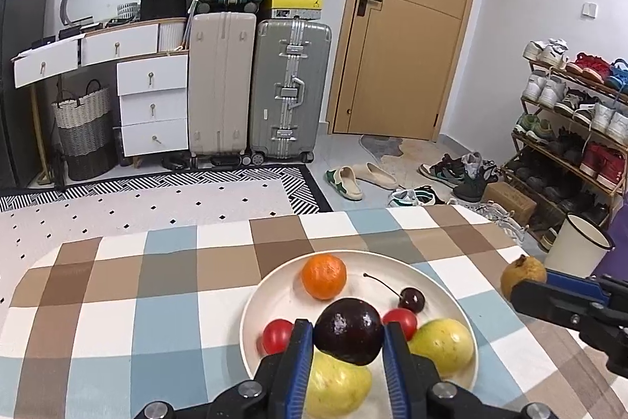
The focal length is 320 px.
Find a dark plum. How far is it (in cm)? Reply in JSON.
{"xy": [349, 331], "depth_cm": 11.4}
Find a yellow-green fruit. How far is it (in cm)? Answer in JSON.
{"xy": [336, 386], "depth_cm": 17.9}
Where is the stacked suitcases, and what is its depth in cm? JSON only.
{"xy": [259, 87], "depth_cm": 126.5}
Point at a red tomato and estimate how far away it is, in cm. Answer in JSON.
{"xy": [277, 336], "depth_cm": 22.3}
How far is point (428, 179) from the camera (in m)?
1.688
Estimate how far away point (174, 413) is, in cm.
6.7
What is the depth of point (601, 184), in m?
1.010
